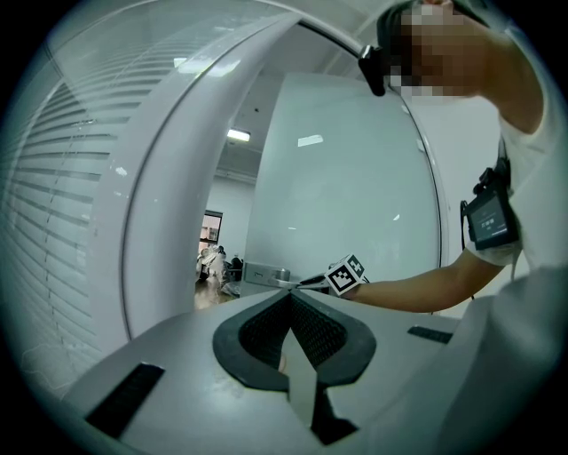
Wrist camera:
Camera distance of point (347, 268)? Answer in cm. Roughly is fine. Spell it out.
Twenty-nine centimetres
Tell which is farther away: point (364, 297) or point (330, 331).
Point (364, 297)
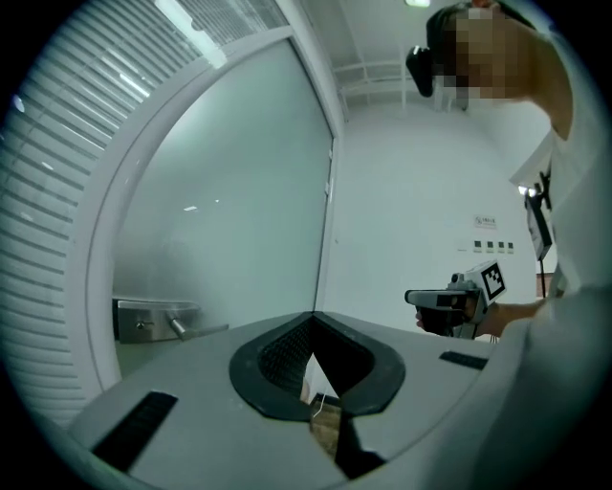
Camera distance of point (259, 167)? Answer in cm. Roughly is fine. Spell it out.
Forty-one centimetres
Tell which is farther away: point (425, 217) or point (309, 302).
Point (425, 217)
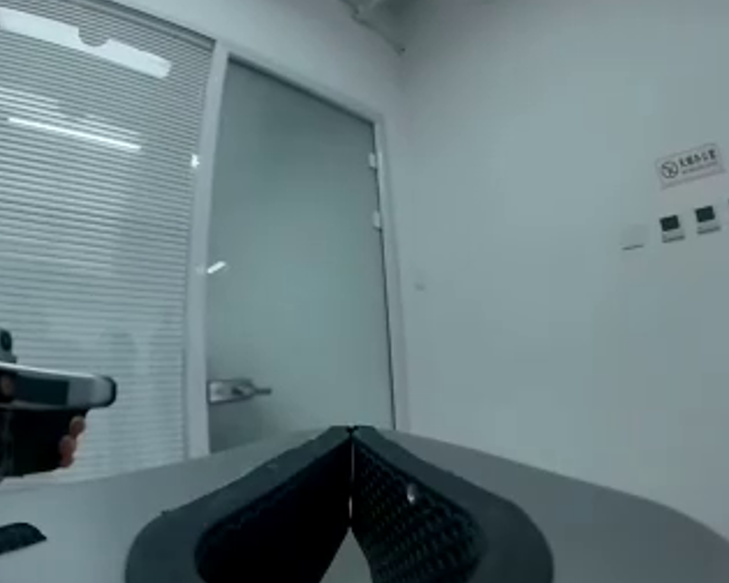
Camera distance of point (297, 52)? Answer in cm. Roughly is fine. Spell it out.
One hundred forty-three centimetres
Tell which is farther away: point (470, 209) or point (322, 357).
Point (470, 209)
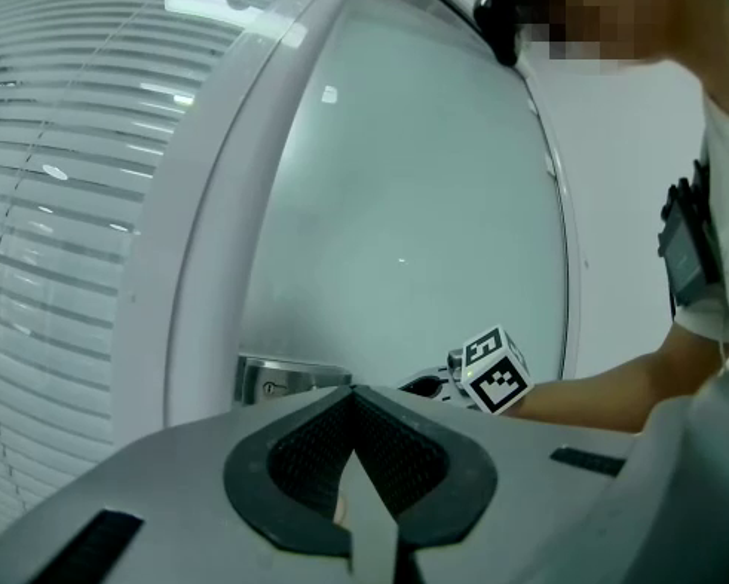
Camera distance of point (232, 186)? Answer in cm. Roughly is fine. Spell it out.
Eleven centimetres
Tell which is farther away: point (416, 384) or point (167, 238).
Point (416, 384)
